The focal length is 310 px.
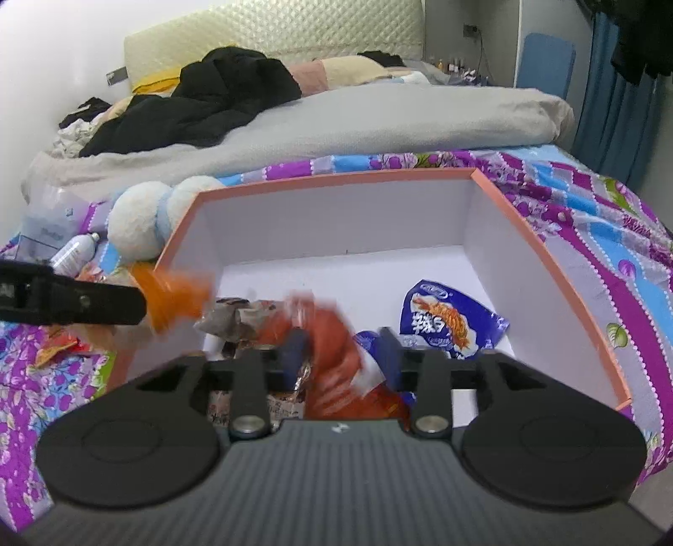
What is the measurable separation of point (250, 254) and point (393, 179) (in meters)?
0.203

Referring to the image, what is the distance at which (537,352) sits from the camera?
23.4 cm

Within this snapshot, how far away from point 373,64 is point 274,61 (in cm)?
44.8

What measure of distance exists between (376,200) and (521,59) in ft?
5.467

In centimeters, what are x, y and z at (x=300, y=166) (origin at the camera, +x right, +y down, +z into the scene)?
(-6.7, -15.5, 49.6)

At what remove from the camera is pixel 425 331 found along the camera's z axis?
277mm

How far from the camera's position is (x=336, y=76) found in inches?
37.78

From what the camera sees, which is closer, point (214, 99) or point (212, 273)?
point (212, 273)

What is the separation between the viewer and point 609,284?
31.3cm

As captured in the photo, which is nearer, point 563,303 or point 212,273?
point 563,303

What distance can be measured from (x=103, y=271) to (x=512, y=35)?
2.026 metres

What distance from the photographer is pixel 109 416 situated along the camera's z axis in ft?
0.156

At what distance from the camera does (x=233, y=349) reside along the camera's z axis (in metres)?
0.299

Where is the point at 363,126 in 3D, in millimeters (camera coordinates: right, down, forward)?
(43, -267, 583)

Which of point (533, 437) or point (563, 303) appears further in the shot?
point (563, 303)

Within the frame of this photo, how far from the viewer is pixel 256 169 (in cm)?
52.6

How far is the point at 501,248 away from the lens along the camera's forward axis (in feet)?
0.974

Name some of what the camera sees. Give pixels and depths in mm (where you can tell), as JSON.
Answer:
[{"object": "blurred clear-and-orange packet", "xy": [176, 294]}, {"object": "blurred red packet", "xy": [332, 361]}, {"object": "dark crumpled packet", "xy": [234, 320], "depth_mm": 289}, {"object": "salmon-rimmed box", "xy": [336, 177], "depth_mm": 334}, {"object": "blue snack packet", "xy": [445, 320], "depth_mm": 282}, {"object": "white bottle", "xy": [75, 251], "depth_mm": 398}]
